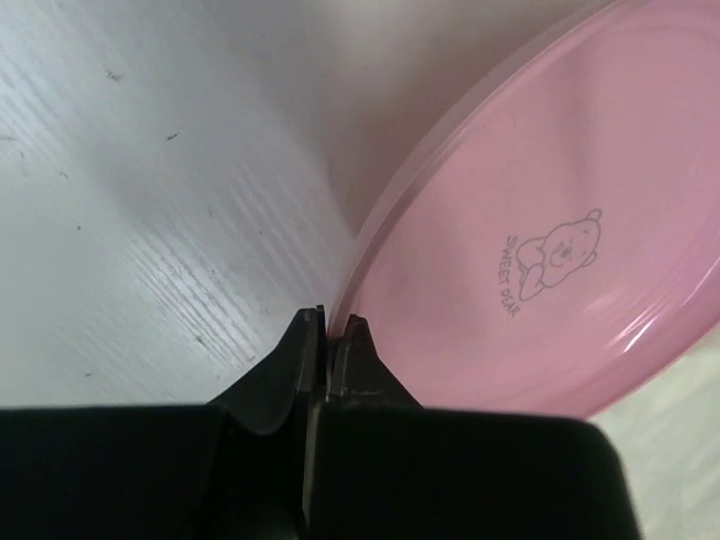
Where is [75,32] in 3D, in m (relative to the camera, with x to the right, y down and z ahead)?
(-0.078, -0.065, 0.130)

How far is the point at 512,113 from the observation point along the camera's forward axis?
0.133 meters

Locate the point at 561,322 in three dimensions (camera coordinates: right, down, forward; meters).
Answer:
(0.086, 0.023, 0.208)

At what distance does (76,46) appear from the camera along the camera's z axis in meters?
0.132

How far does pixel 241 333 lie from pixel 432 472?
0.605 ft

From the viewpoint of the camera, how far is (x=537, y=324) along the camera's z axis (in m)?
0.202

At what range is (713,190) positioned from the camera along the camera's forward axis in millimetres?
186

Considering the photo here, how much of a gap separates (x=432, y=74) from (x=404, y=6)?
0.93 inches

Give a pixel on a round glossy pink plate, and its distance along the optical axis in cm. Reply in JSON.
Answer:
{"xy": [572, 217], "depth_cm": 16.9}

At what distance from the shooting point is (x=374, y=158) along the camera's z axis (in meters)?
0.175

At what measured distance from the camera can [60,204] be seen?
15.6cm

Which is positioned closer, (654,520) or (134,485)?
(134,485)

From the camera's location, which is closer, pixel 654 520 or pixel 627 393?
pixel 627 393

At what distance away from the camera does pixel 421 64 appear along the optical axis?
160 millimetres

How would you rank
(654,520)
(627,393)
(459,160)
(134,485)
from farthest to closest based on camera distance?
(654,520)
(627,393)
(459,160)
(134,485)

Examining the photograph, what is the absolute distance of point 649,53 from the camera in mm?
137

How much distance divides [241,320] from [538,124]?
135mm
